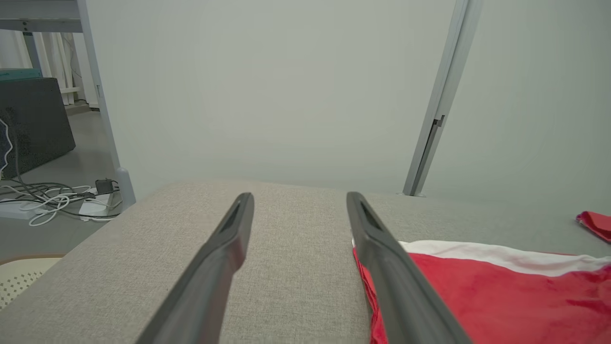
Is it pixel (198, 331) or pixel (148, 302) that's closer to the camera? pixel (198, 331)
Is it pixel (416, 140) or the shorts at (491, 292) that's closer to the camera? the shorts at (491, 292)
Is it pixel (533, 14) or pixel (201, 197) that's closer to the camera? pixel (201, 197)
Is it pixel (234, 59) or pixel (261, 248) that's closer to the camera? pixel (261, 248)
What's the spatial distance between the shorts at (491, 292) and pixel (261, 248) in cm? 25.9 centimeters
